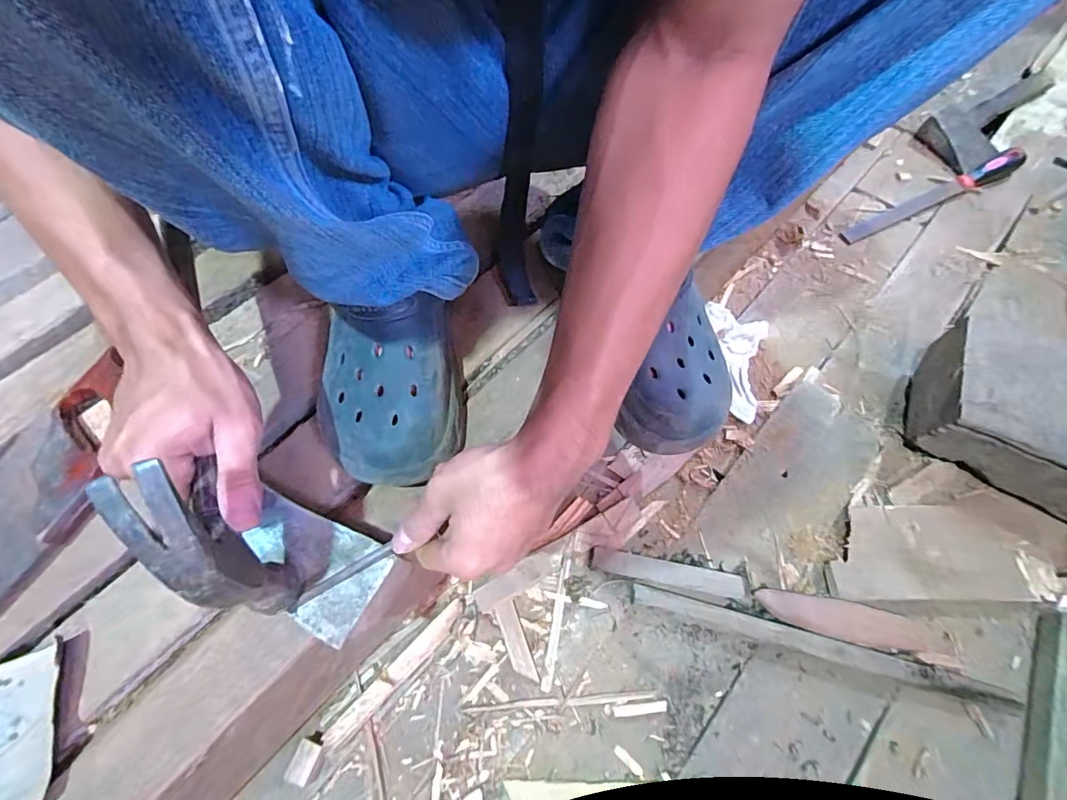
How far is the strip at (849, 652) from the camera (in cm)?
43.5
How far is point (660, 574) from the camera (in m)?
0.464
